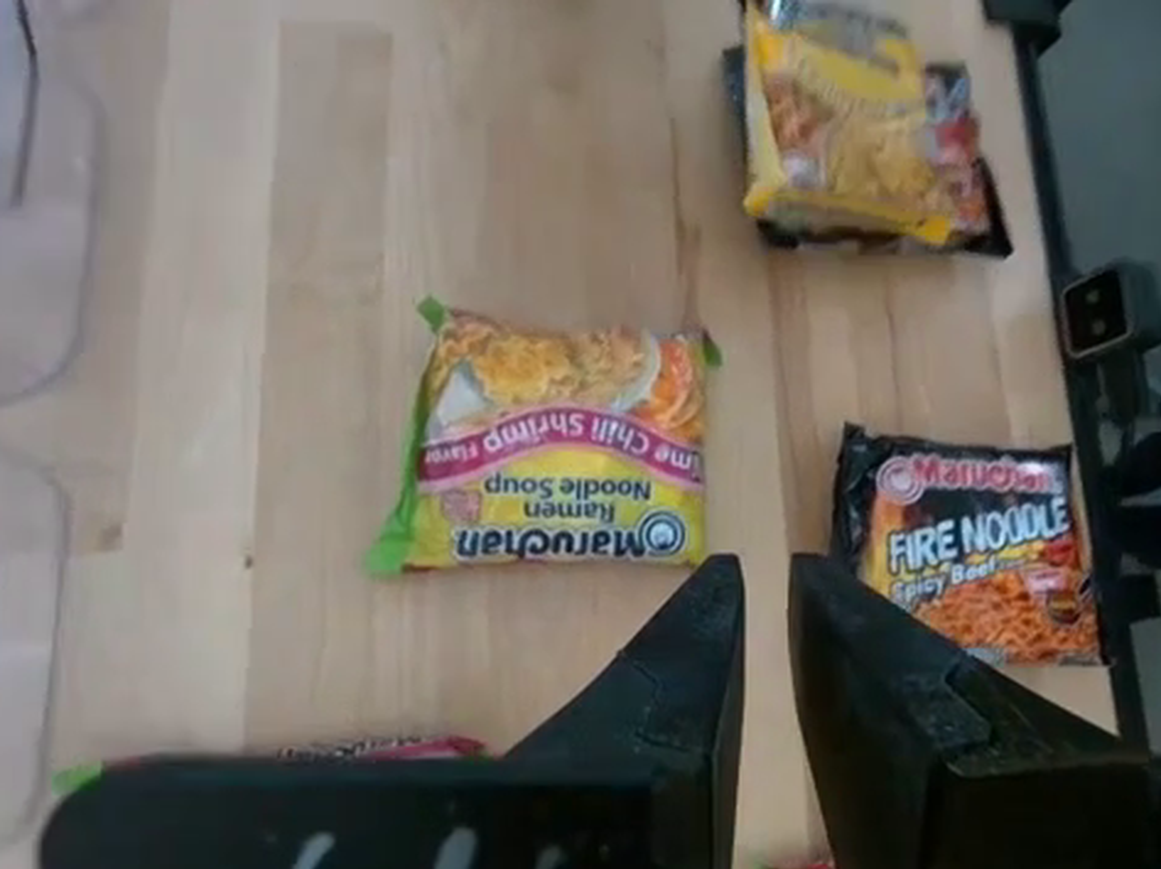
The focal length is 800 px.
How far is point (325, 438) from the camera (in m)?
0.33
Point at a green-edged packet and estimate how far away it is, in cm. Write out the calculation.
Pixel: (548, 448)
Edges: (407, 437), (704, 453)
Apparent size = √((704 - 407)² + (453 - 437)²) = 297 px
Physical size ≈ 12.4 cm
Depth = focal length · physical size / apparent size = 800 · 12.4 / 297 = 33.4 cm
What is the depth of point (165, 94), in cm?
34.4
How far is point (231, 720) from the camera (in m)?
0.30
